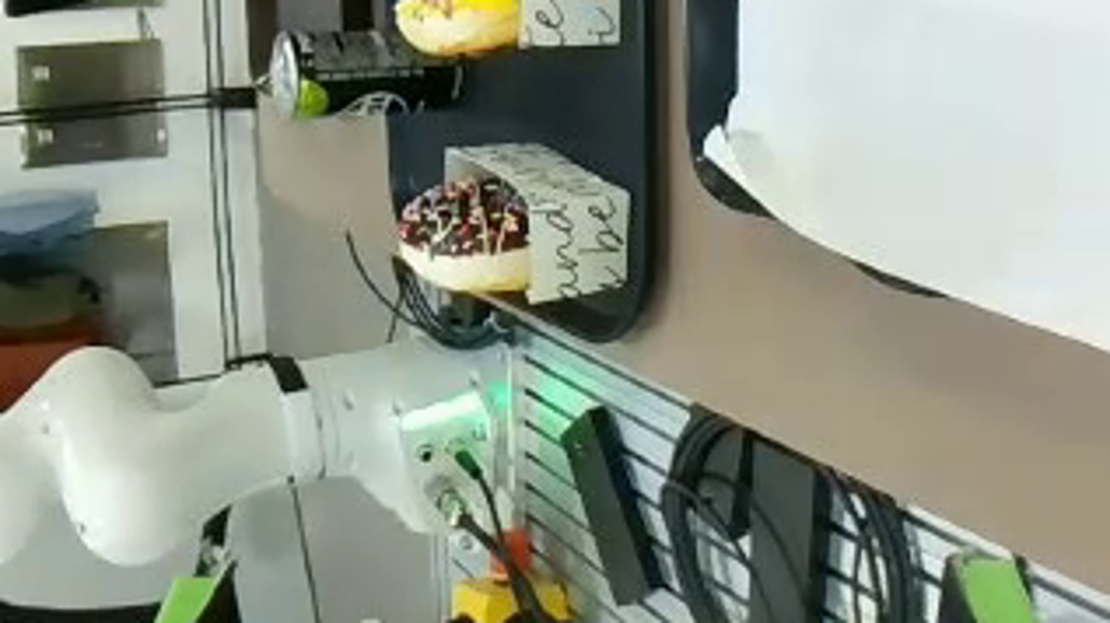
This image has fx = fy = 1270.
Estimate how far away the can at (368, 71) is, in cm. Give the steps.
Physical span ≈ 12.0 cm
Opposite edges: (267, 76), (459, 68)
Apparent span = √((459 - 267)² + (76 - 68)²) = 192 px
Depth = focal length · physical span / apparent span = 1270 · 12.0 / 192 = 79.4 cm
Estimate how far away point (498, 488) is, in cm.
114.2
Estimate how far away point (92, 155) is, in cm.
440.0
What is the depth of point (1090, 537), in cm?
39.3
